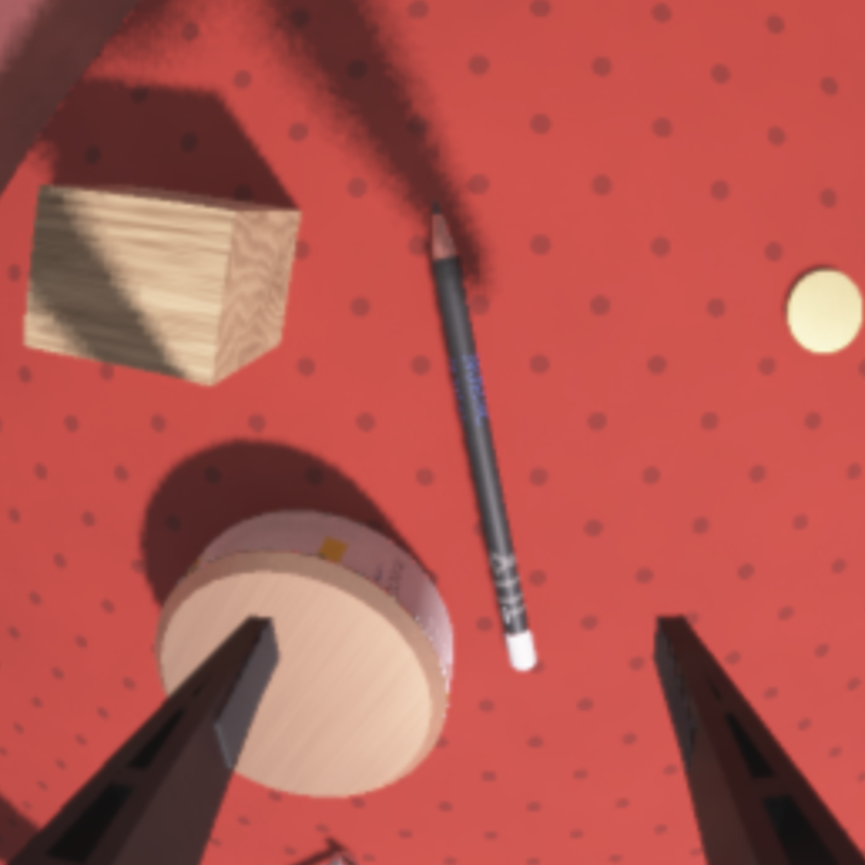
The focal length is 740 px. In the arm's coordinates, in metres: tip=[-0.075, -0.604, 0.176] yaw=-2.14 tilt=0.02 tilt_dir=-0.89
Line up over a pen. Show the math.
Pen: at (481, 440)
Spot straight below the gripper: (477, 487)
Error right in the picture ≈ 0.001 m
Error up in the picture ≈ 0.013 m
Picture right, in the arm's axes = (cos(yaw), sin(yaw)) = (cos(-2.14), sin(-2.14)) = (-0.539, -0.842)
Picture up, in the arm's axes = (-sin(yaw), cos(yaw)) = (0.842, -0.539)
Move = error right × picture right + error up × picture up = 0.001 × (-0.539, -0.842) + 0.013 × (0.842, -0.539) = (0.010, -0.008) m
Goal = tip + move = (-0.075, -0.604) + (0.010, -0.008) = (-0.065, -0.612) m
Length of the move = √(0.010² + (-0.008)²) = 0.013 m
Already lined up (within 0.02 m)? 0.013 < 0.02, so yes
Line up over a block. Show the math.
Block: at (159, 279)
Spot straight below the gripper: (477, 487)
Error right in the picture ≈ -0.064 m
Error up in the picture ≈ 0.063 m
Picture right, in the arm's axes = (cos(yaw), sin(yaw)) = (cos(-2.14), sin(-2.14)) = (-0.539, -0.842)
Picture up, in the arm's axes = (-sin(yaw), cos(yaw)) = (0.842, -0.539)
Move = error right × picture right + error up × picture up = -0.064 × (-0.539, -0.842) + 0.063 × (0.842, -0.539) = (0.088, 0.020) m
Goal = tip + move = (-0.075, -0.604) + (0.088, 0.020) = (0.013, -0.584) m
Length of the move = √(0.088² + 0.020²) = 0.090 m
Already lined up (within 0.02 m)? 0.090 ≥ 0.02, so no
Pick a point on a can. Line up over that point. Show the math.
Can: at (333, 645)
Spot straight below the gripper: (477, 487)
Error right in the picture ≈ -0.037 m
Error up in the picture ≈ -0.033 m
Picture right, in the arm's axes = (cos(yaw), sin(yaw)) = (cos(-2.14), sin(-2.14)) = (-0.539, -0.842)
Picture up, in the arm's axes = (-sin(yaw), cos(yaw)) = (0.842, -0.539)
Move = error right × picture right + error up × picture up = -0.037 × (-0.539, -0.842) + (-0.033) × (0.842, -0.539) = (-0.008, 0.049) m
Goal = tip + move = (-0.075, -0.604) + (-0.008, 0.049) = (-0.083, -0.555) m
Length of the move = √((-0.008)² + 0.049²) = 0.050 m
Already lined up (within 0.02 m)? 0.050 ≥ 0.02, so no
